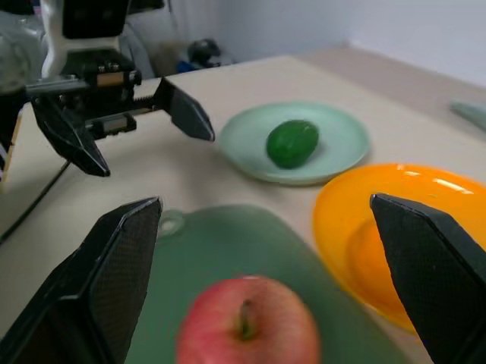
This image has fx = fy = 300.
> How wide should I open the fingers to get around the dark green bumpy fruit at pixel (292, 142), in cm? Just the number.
6.5
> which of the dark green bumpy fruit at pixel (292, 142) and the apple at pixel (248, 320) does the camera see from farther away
dark green bumpy fruit
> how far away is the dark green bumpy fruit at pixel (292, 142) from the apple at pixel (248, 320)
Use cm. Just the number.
23.1
